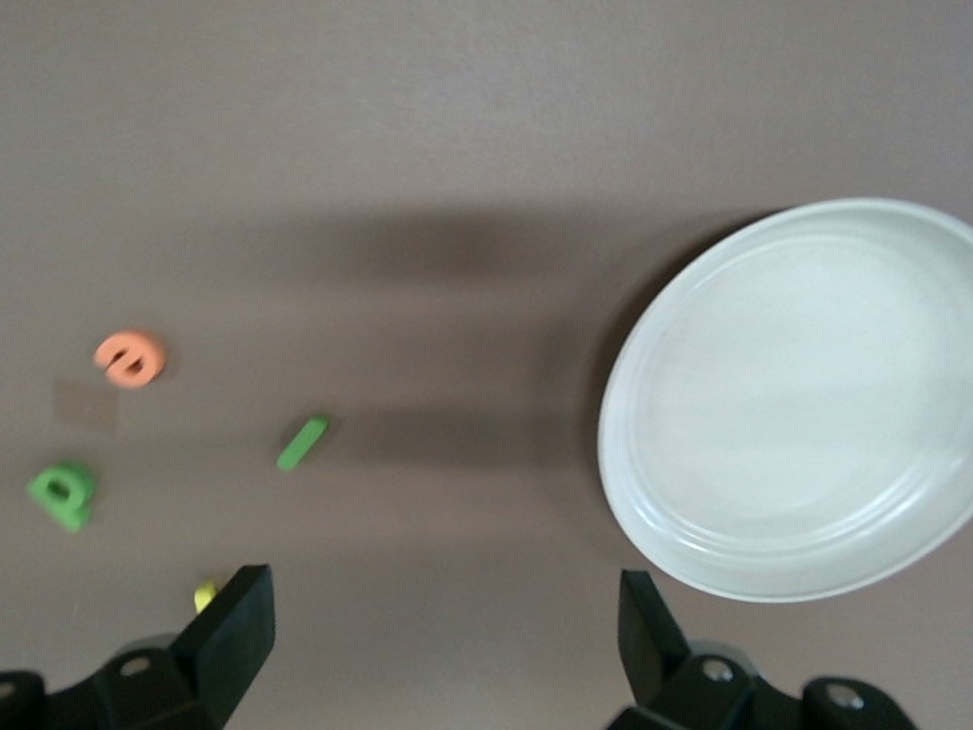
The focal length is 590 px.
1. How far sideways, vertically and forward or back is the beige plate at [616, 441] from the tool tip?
Right 0.070 m, up 0.013 m, forward 0.109 m
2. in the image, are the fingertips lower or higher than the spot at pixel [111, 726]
Higher
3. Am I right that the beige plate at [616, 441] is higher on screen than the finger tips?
Yes
